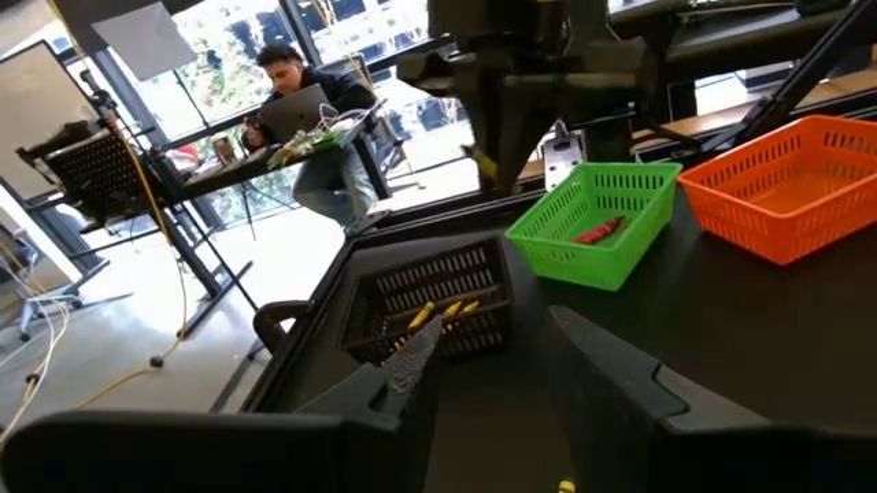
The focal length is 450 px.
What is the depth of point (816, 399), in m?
0.25
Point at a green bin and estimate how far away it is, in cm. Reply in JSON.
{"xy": [591, 223], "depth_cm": 48.4}
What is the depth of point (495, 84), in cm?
30.2
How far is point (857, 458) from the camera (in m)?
0.04
